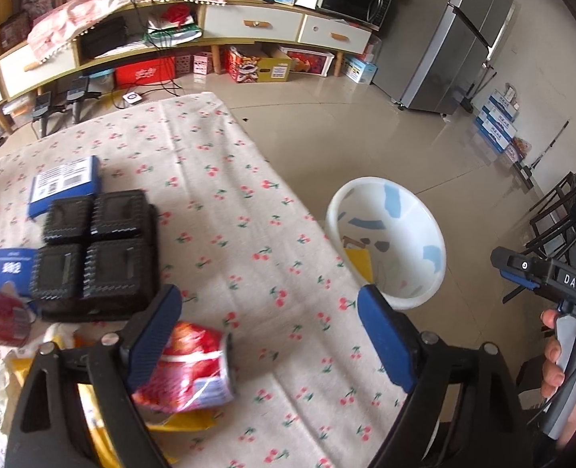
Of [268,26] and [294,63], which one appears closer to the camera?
[268,26]

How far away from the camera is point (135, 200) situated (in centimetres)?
17.5

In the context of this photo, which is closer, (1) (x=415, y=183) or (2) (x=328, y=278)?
(2) (x=328, y=278)

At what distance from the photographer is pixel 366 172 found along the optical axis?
0.84 metres

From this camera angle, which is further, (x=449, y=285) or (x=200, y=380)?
(x=449, y=285)

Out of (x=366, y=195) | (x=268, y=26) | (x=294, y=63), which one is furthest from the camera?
(x=294, y=63)

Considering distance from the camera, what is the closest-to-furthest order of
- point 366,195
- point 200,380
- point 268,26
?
point 200,380
point 366,195
point 268,26

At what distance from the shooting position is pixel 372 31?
1.07 m

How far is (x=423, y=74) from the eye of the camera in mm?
1053

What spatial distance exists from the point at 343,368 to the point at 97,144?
0.37 meters

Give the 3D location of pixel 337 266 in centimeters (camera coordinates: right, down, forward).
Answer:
(4.9, 3.2, 24.0)

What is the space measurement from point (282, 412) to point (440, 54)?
64.38 inches

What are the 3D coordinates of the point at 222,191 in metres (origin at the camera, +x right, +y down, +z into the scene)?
(-0.067, -0.043, 0.243)

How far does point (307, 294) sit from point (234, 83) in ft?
3.52

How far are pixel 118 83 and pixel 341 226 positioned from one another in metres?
1.09

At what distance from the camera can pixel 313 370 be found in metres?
0.18

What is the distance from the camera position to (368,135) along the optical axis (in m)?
1.00

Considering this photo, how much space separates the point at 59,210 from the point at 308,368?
9.83 inches

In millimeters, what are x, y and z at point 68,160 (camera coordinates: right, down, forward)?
(-275, -90, 207)

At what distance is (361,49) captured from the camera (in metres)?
1.12

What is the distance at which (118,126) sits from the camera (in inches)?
9.88

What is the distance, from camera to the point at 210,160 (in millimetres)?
261

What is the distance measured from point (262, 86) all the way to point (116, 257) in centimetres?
109.9
